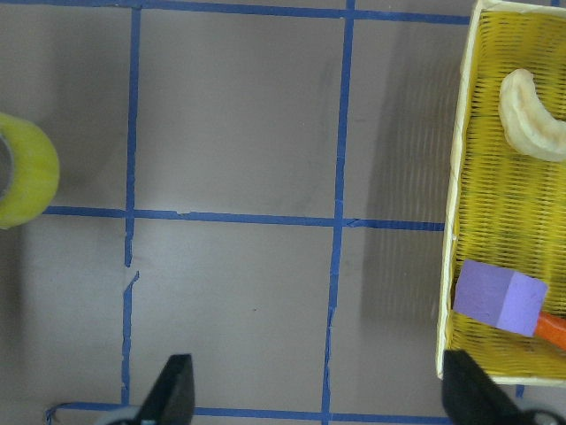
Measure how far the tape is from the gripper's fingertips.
33.8 cm away.
